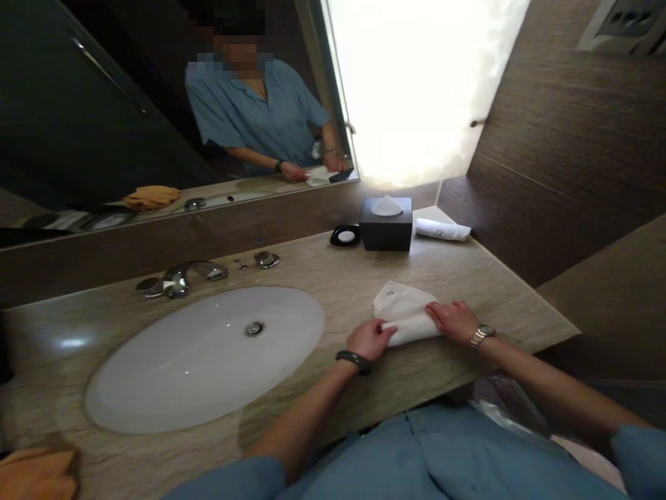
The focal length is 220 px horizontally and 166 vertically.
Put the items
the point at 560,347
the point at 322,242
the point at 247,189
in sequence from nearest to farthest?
1. the point at 560,347
2. the point at 322,242
3. the point at 247,189

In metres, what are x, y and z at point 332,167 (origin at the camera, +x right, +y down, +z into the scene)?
(0.004, -0.483, 0.985)

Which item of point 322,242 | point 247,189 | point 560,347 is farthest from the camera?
point 247,189

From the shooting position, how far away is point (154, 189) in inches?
42.16

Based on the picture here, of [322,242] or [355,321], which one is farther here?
[322,242]

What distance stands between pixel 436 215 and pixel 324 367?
2.125ft

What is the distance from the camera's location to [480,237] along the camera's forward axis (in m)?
0.555

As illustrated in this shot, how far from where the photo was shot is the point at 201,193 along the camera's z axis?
43.42 inches

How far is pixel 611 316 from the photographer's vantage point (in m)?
0.294

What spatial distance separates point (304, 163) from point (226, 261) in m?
0.802

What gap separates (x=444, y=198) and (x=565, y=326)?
54.2cm

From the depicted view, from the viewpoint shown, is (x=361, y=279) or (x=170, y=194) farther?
(x=170, y=194)

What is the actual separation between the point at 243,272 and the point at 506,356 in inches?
26.08

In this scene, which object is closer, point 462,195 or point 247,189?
point 462,195

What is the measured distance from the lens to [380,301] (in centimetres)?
49.7

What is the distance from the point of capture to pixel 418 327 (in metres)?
0.424

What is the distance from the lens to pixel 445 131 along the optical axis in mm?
410

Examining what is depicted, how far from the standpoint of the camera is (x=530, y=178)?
0.339 meters

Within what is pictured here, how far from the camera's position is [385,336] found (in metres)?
0.406

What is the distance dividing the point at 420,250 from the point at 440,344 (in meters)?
0.317

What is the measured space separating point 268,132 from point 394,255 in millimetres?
847

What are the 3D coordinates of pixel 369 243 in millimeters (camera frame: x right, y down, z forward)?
(102, -24, 608)

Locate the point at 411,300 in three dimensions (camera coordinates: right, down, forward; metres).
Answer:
(0.171, 0.148, 0.454)
